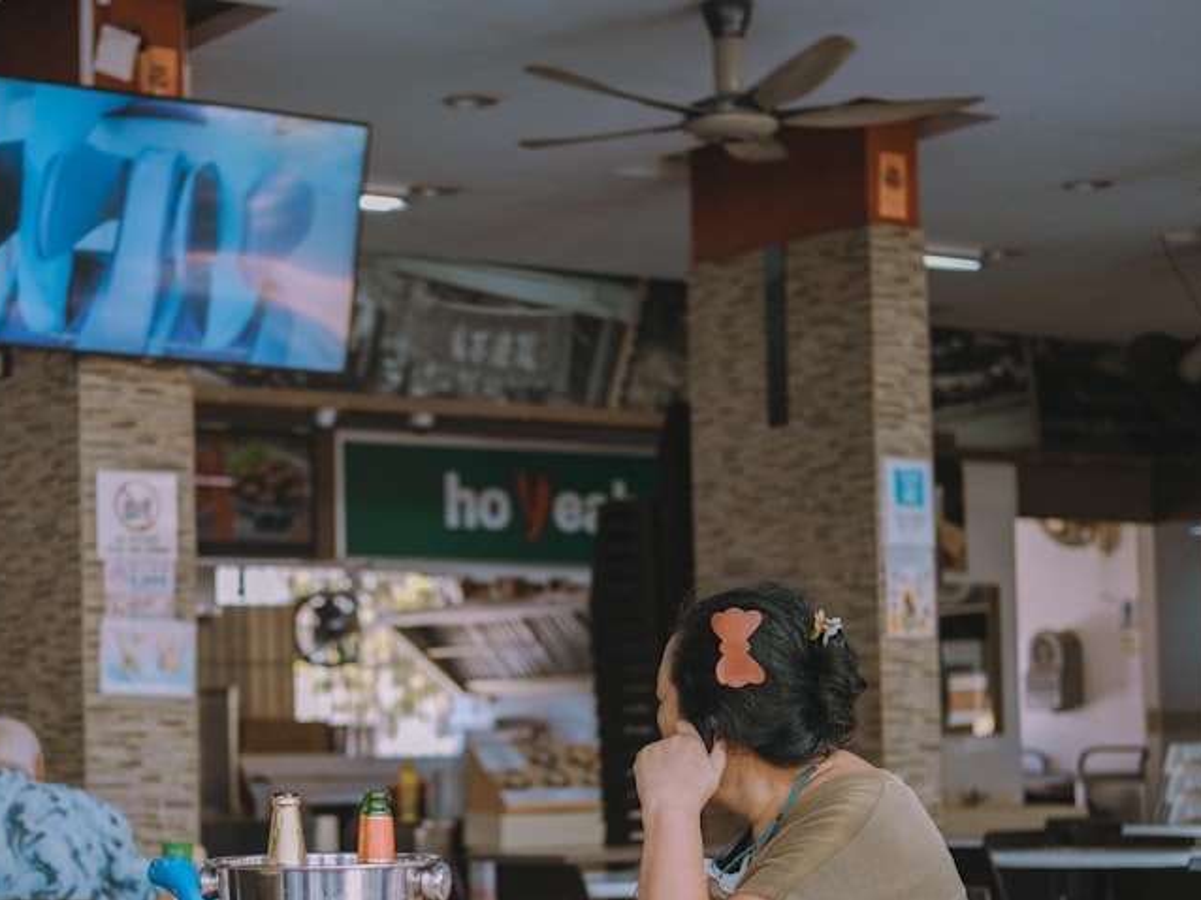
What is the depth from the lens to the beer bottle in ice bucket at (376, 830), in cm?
243.8
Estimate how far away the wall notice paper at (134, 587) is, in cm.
770.3
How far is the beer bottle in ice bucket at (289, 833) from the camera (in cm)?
242.4
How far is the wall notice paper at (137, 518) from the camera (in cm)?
770.3
